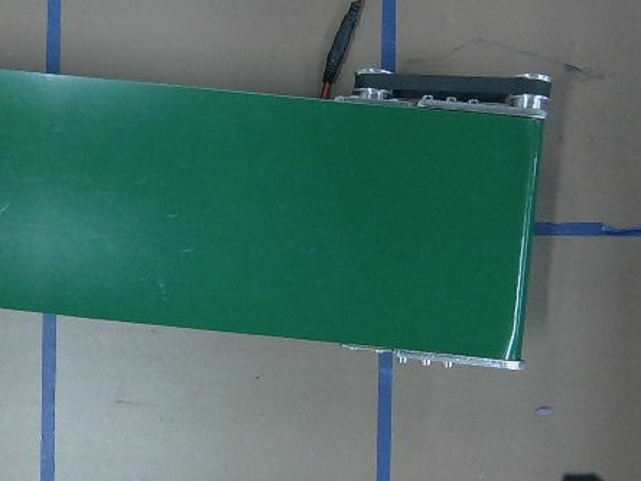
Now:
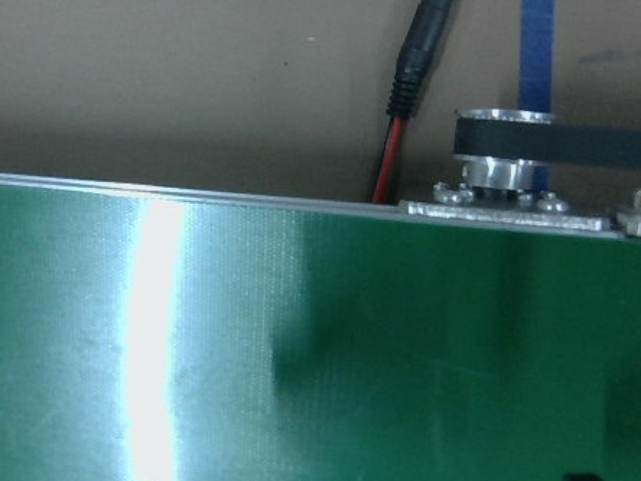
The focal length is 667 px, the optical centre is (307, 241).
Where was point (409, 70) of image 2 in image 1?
[333, 60]
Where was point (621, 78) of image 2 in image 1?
[424, 69]
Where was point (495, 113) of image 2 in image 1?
[372, 70]
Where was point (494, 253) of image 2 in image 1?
[371, 117]
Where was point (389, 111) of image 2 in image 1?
[323, 79]
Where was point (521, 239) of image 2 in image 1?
[381, 111]
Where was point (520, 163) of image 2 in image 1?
[381, 91]
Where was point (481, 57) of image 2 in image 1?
[364, 57]
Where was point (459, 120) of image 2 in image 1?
[356, 76]
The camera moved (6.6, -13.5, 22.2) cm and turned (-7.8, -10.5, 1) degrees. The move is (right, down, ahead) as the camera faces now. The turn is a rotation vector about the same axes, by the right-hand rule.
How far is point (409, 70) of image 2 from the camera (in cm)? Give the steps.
Same point in image 1: (333, 60)
Lens distortion: small
With the camera's turn undone = (333, 60) rotated by (7.8, 10.5, -1) degrees = (458, -50)
Parallax in y = -50 - 70 = -120 px
Pixels from centre = -50 - 241 = -291 px
Depth = (focal length * move down - pixels from centre * move ahead) / parallax = (667 * (-13.5) - (-291) * 22.2) / (-120) = (-9004.5 - (-6460.2)) / (-120) = -2544.3 / (-120) = 21.2 cm
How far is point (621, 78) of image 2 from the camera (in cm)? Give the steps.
Same point in image 1: (424, 69)
Lens distortion: small
With the camera's turn undone = (424, 69) rotated by (7.8, 10.5, -1) degrees = (561, -48)
Parallax in y = -48 - 78 = -126 px
Pixels from centre = -48 - 241 = -289 px
Depth = (focal length * move down - pixels from centre * move ahead) / parallax = (667 * (-13.5) - (-289) * 22.2) / (-126) = (-9004.5 - (-6415.8)) / (-126) = -2588.7 / (-126) = 20.5 cm
